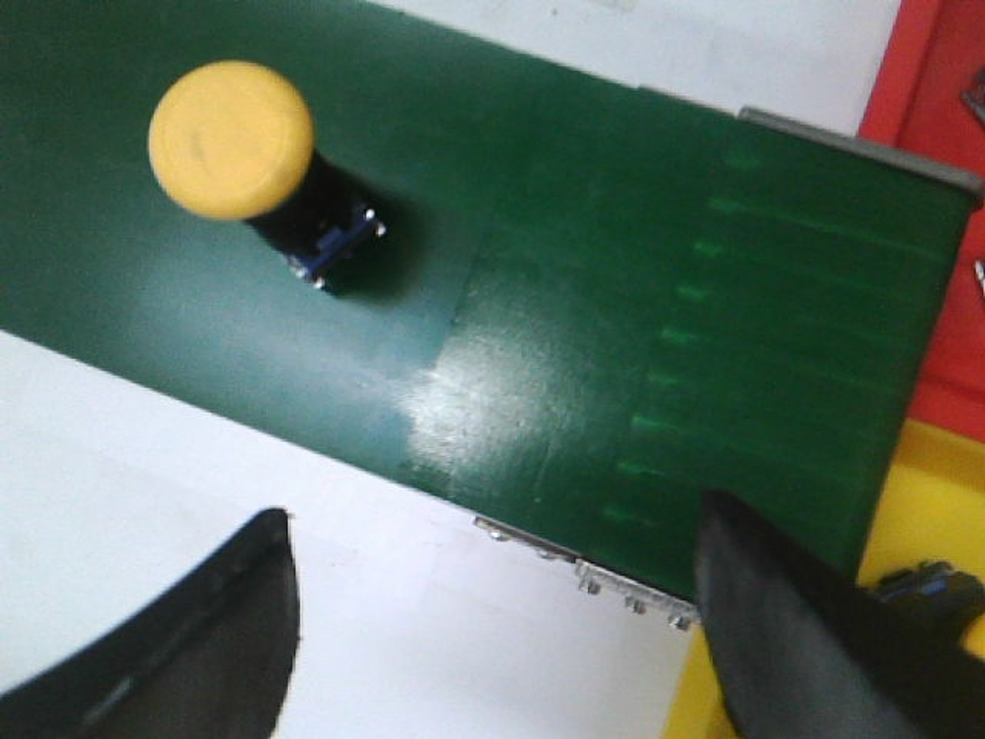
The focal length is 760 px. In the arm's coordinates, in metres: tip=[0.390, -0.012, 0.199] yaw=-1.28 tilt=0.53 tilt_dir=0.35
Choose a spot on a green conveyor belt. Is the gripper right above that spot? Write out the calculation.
Green conveyor belt: at (631, 300)
Where the gripper would land: (519, 522)
Offset right in the picture: about 0.038 m
Offset up in the picture: about 0.067 m
Picture right, in the arm's axes = (cos(yaw), sin(yaw)) = (cos(-1.28), sin(-1.28)) = (0.287, -0.958)
Picture up, in the arm's axes = (-sin(yaw), cos(yaw)) = (0.958, 0.287)
Move = offset right * picture right + offset up * picture up = 0.038 * (0.287, -0.958) + 0.067 * (0.958, 0.287) = (0.075, -0.017) m
Goal = tip + move = (0.390, -0.012) + (0.075, -0.017) = (0.465, -0.029) m
Length of the move = sqrt(0.075^2 + (-0.017)^2) = 0.077 m
Lined up (within 0.02 m)? 0.077 >= 0.02, so no
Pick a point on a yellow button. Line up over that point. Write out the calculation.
Yellow button: at (231, 142)
Where the gripper would land: (519, 522)
Offset right in the picture: about -0.061 m
Offset up in the picture: about 0.089 m
Picture right, in the arm's axes = (cos(yaw), sin(yaw)) = (cos(-1.28), sin(-1.28)) = (0.287, -0.958)
Picture up, in the arm's axes = (-sin(yaw), cos(yaw)) = (0.958, 0.287)
Move = offset right * picture right + offset up * picture up = -0.061 * (0.287, -0.958) + 0.089 * (0.958, 0.287) = (0.068, 0.084) m
Goal = tip + move = (0.390, -0.012) + (0.068, 0.084) = (0.458, 0.072) m
Length of the move = sqrt(0.068^2 + 0.084^2) = 0.108 m
Already lined up (within 0.02 m)? 0.108 >= 0.02, so no
